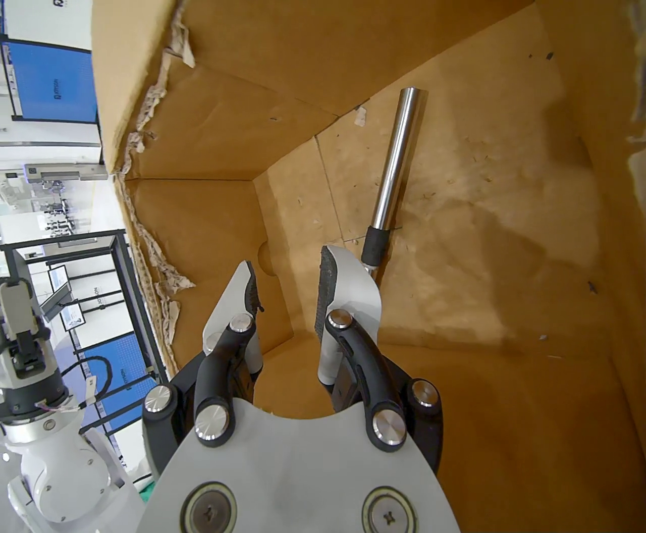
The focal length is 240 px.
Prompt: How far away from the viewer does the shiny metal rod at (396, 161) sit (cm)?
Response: 18.7 cm

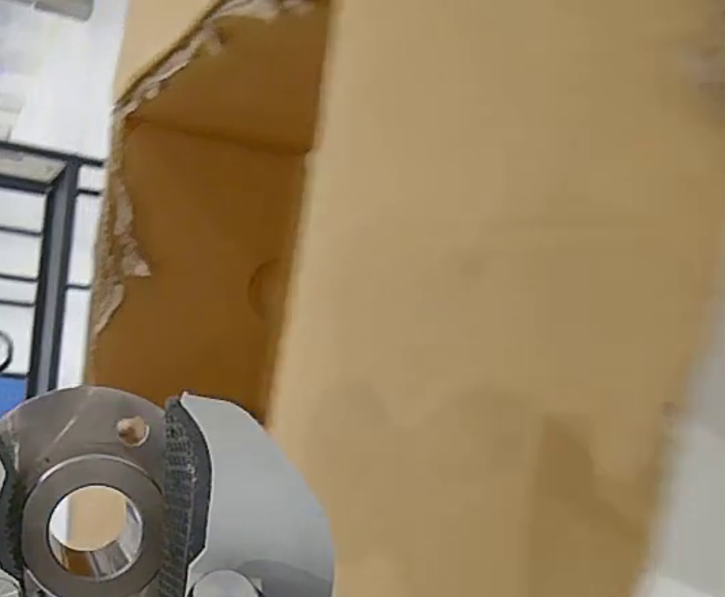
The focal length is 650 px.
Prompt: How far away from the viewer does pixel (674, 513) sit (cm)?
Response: 28.7 cm

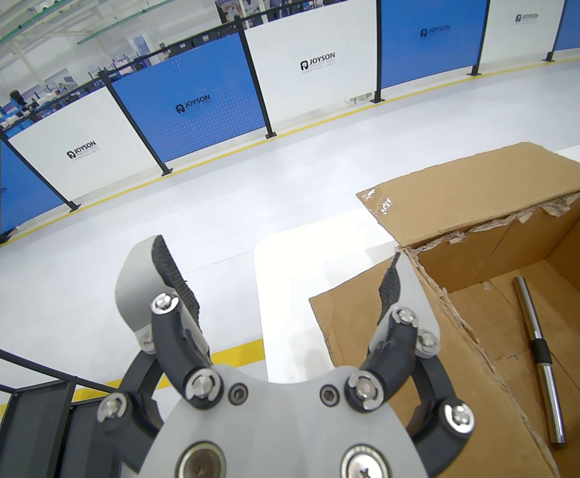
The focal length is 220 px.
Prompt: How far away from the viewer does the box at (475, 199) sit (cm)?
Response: 24.5 cm

